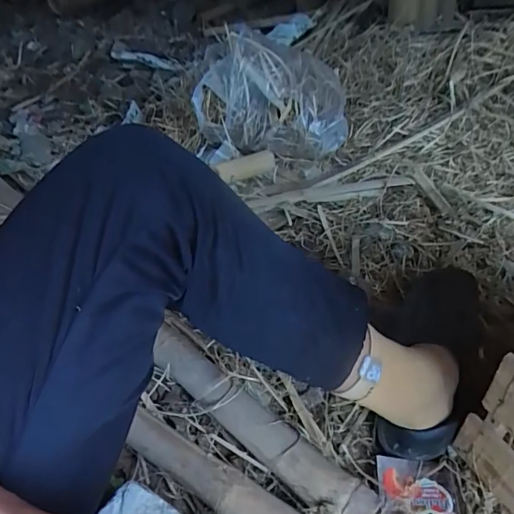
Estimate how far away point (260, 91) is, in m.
0.854
